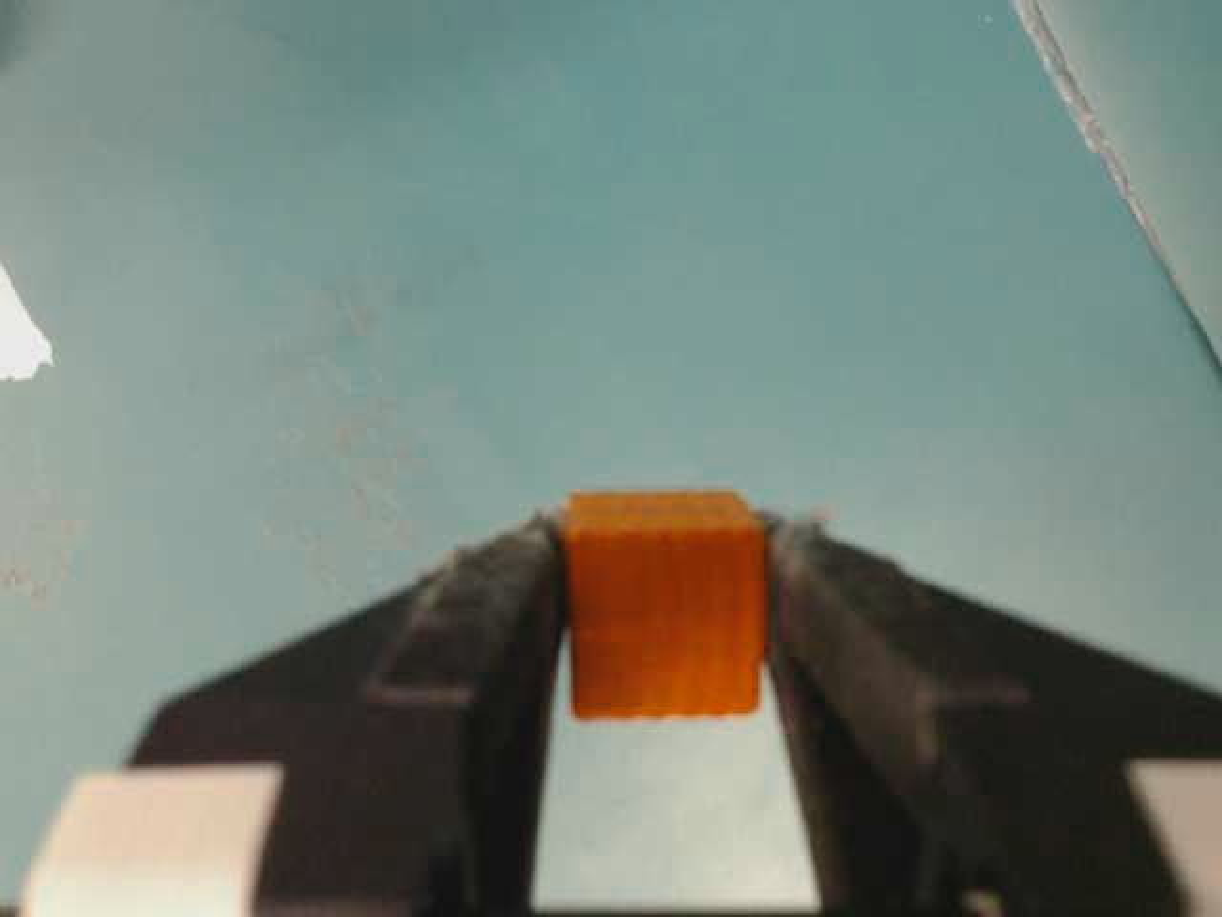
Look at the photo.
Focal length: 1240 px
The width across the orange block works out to 0.9 inches.
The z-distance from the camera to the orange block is 5.5 inches.
